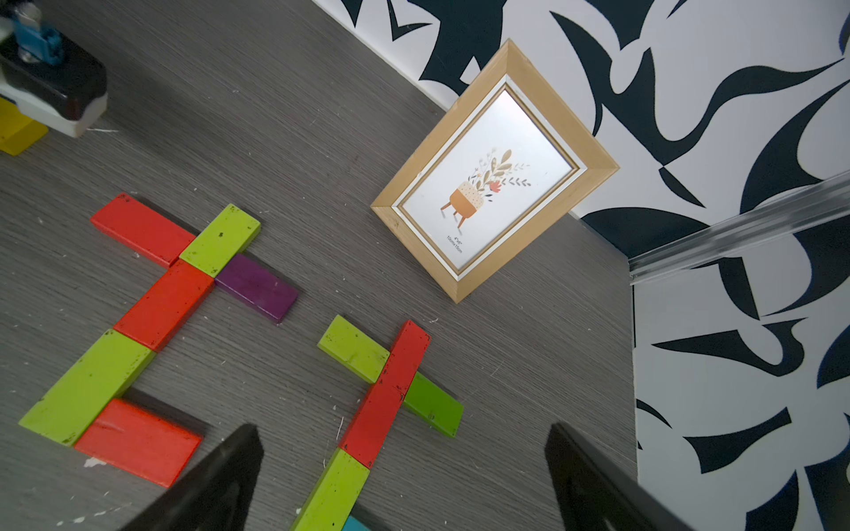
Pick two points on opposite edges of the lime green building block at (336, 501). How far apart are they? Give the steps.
Actual size ≈ 3.1 cm
Edges: (313, 488), (350, 509)
Apparent size = √((350 − 313)² + (509 − 488)²) = 43 px
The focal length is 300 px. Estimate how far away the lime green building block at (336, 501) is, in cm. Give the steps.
Distance = focal length × actual size / apparent size = 300 × 3.1 / 43 = 21.6 cm
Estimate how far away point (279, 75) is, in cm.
36.1
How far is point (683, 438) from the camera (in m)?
0.400
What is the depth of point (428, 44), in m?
0.439
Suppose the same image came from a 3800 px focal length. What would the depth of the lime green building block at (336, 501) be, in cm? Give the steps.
Distance = focal length × actual size / apparent size = 3800 × 3.1 / 43 = 274.0 cm
